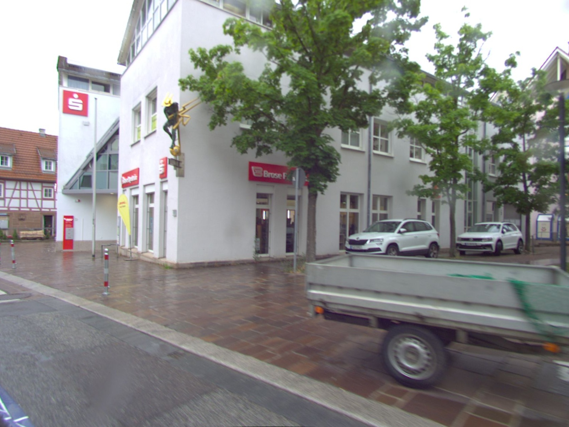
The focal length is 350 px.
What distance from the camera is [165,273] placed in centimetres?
1092

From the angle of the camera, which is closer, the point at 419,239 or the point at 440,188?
the point at 419,239

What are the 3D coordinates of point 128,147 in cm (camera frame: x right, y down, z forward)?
(-724, -296, 1618)

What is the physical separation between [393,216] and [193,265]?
10489 millimetres

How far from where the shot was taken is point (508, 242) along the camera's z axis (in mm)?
17693

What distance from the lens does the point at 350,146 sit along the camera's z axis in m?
15.9

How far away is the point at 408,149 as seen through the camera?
18.2 metres

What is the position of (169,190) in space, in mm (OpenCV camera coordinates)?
(-3804, -746, 11559)

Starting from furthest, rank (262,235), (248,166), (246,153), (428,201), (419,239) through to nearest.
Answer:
1. (428,201)
2. (262,235)
3. (419,239)
4. (248,166)
5. (246,153)

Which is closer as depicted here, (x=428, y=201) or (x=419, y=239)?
(x=419, y=239)

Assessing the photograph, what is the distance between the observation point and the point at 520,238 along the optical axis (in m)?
18.7

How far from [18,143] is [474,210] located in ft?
134

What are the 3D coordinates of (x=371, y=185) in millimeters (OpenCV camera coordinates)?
(3992, -1251, 16392)

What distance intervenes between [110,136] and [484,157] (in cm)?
2233

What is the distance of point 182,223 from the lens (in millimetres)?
10911

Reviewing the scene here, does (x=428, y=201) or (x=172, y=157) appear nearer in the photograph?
(x=172, y=157)

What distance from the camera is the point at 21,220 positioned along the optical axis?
32.1 metres

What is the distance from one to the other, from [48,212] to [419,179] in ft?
111

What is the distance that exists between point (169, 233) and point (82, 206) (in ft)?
35.8

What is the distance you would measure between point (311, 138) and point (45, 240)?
3175cm

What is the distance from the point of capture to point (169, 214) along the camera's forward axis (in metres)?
12.3

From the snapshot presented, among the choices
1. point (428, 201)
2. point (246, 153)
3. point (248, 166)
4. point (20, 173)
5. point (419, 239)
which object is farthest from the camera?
point (20, 173)

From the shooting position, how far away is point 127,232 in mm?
15762
